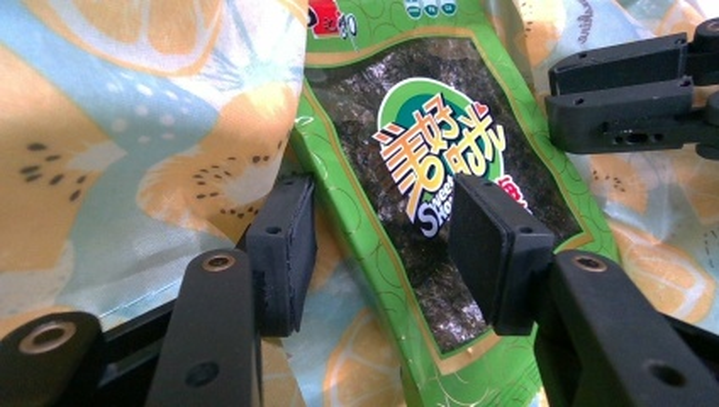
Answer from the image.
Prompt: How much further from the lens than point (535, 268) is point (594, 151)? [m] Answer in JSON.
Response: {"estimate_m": 0.060}

